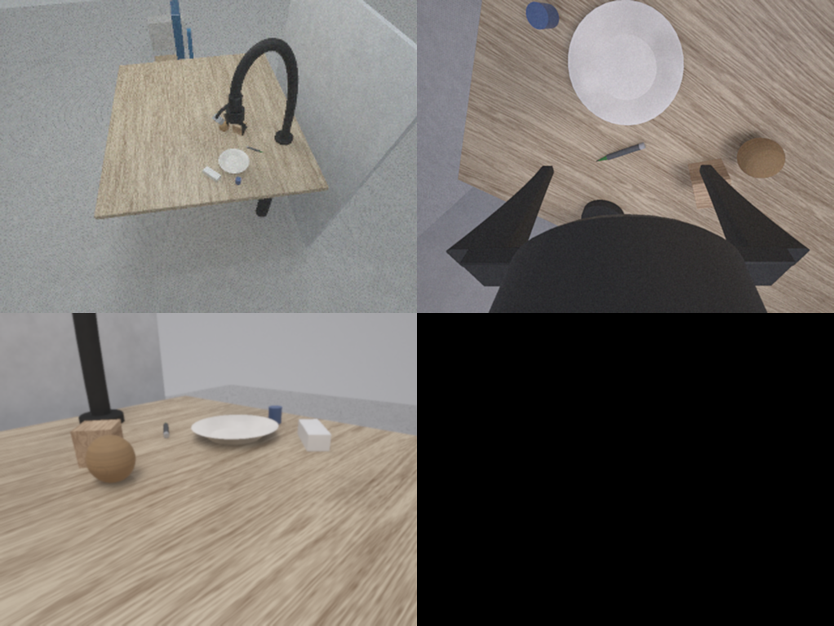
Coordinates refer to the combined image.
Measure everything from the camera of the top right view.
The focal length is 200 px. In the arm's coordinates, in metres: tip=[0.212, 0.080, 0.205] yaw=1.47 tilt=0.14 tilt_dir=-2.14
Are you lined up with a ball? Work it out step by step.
Ball: at (761, 158)
Spot straight below the gripper: (643, 83)
Offset right in the picture ≈ 0.157 m
Offset up in the picture ≈ -0.077 m
Picture right, in the arm's axes = (cos(yaw), sin(yaw)) = (cos(1.47), sin(1.47)) = (0.101, 0.995)
Picture up, in the arm's axes = (-sin(yaw), cos(yaw)) = (-0.995, 0.101)
Move = offset right × picture right + offset up × picture up = 0.157 × (0.101, 0.995) + (-0.077) × (-0.995, 0.101) = (0.092, 0.148) m
Goal = tip + move = (0.212, 0.080) + (0.092, 0.148) = (0.304, 0.228) m
Length of the move = √(0.092² + 0.148²) = 0.174 m
Lined up (within 0.02 m)? 0.174 ≥ 0.02, so no
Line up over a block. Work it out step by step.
Block: at (698, 183)
Spot straight below the gripper: (643, 83)
Offset right in the picture ≈ 0.088 m
Offset up in the picture ≈ -0.126 m
Picture right, in the arm's axes = (cos(yaw), sin(yaw)) = (cos(1.47), sin(1.47)) = (0.101, 0.995)
Picture up, in the arm's axes = (-sin(yaw), cos(yaw)) = (-0.995, 0.101)
Move = offset right × picture right + offset up × picture up = 0.088 × (0.101, 0.995) + (-0.126) × (-0.995, 0.101) = (0.134, 0.075) m
Goal = tip + move = (0.212, 0.080) + (0.134, 0.075) = (0.346, 0.155) m
Length of the move = √(0.134² + 0.075²) = 0.154 m
Lined up before the move (within 0.02 m)? 0.154 ≥ 0.02, so no
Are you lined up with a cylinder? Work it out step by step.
Cylinder: at (542, 16)
Spot straight below the gripper: (643, 83)
Offset right in the picture ≈ -0.110 m
Offset up in the picture ≈ 0.075 m
Picture right, in the arm's axes = (cos(yaw), sin(yaw)) = (cos(1.47), sin(1.47)) = (0.101, 0.995)
Picture up, in the arm's axes = (-sin(yaw), cos(yaw)) = (-0.995, 0.101)
Move = offset right × picture right + offset up × picture up = -0.110 × (0.101, 0.995) + 0.075 × (-0.995, 0.101) = (-0.086, -0.102) m
Goal = tip + move = (0.212, 0.080) + (-0.086, -0.102) = (0.126, -0.022) m
Length of the move = √((-0.086)² + (-0.102)²) = 0.133 m
Lined up (within 0.02 m)? 0.133 ≥ 0.02, so no
